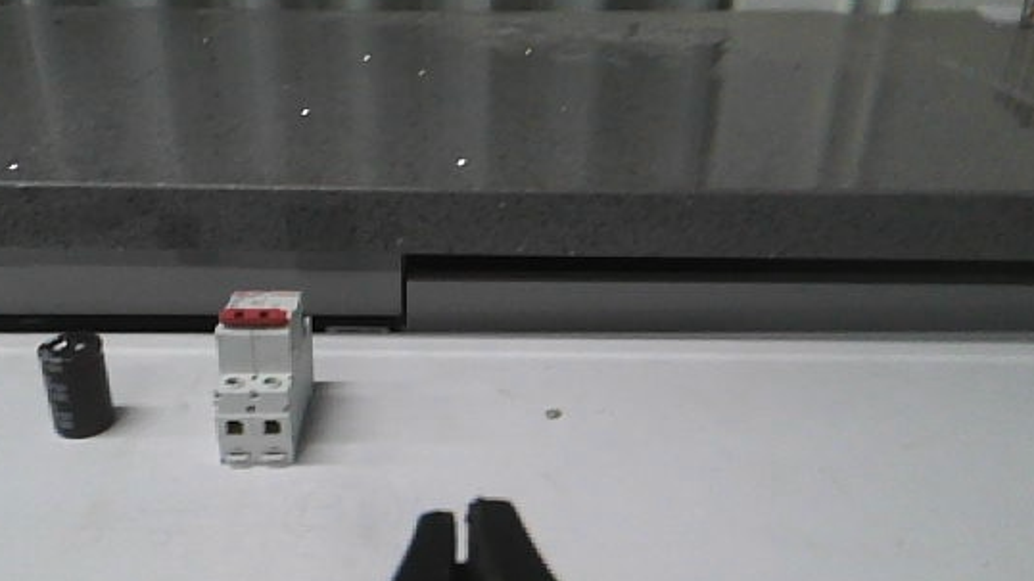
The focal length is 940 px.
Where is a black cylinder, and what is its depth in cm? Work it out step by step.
Location: (79, 386)
Opposite edges: (65, 331), (90, 436)
Size in pixels = sqrt((90 - 65)^2 + (436 - 331)^2) = 108 px
Actual size: about 5.4 cm
Depth = focal length * actual size / size in pixels = 940 * 5.4 / 108 = 47.0 cm
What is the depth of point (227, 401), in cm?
44.1
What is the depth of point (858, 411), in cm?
50.6
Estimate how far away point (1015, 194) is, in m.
0.522
